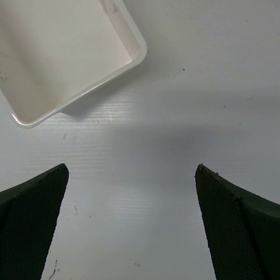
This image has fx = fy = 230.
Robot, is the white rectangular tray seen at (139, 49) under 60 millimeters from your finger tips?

no

